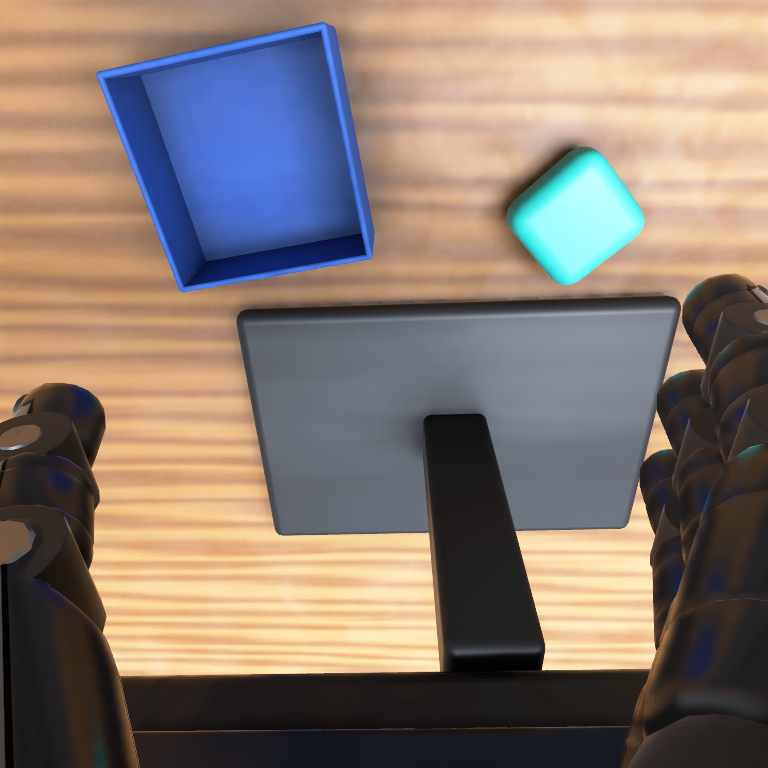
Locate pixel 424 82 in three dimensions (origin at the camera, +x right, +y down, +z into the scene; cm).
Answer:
(2.0, -14.8, 27.6)

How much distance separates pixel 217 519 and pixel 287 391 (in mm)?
140

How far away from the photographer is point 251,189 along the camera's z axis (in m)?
0.299

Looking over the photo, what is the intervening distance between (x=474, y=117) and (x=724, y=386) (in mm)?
238

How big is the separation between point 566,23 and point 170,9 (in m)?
0.185

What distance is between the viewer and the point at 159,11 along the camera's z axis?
26.2 cm

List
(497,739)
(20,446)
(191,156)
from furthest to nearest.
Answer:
(191,156), (497,739), (20,446)

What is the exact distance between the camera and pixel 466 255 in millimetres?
320

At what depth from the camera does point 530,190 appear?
287 millimetres

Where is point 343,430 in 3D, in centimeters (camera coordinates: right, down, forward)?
(-2.6, 3.0, 36.4)

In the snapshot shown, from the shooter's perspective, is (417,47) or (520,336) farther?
(520,336)

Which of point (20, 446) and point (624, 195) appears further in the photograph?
point (624, 195)

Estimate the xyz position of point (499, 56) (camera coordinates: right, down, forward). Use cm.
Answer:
(5.6, -15.7, 27.0)

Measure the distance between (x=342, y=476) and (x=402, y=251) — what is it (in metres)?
0.157

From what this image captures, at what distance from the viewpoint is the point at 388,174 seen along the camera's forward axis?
0.298m

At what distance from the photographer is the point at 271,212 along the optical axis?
30.5cm

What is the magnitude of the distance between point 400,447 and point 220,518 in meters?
0.157

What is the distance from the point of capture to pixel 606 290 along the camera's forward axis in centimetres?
33.0

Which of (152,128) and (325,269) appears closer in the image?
(152,128)

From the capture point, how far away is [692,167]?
295 mm

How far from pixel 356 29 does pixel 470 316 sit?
0.154 m

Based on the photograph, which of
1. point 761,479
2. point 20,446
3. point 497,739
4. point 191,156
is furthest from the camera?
point 191,156

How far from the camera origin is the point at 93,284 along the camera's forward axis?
331 millimetres
